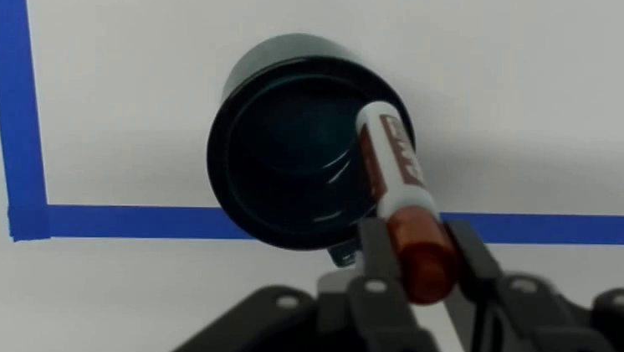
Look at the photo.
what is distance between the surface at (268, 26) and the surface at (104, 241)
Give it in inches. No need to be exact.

roughly 7 inches

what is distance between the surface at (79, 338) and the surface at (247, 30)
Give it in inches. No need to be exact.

roughly 10 inches

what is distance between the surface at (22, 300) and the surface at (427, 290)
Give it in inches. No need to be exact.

roughly 14 inches

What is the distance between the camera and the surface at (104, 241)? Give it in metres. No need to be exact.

It's 0.41 metres away.

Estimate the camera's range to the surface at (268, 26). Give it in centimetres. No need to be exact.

That's 37 centimetres.

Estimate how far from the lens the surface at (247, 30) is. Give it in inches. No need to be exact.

Maybe 14 inches.

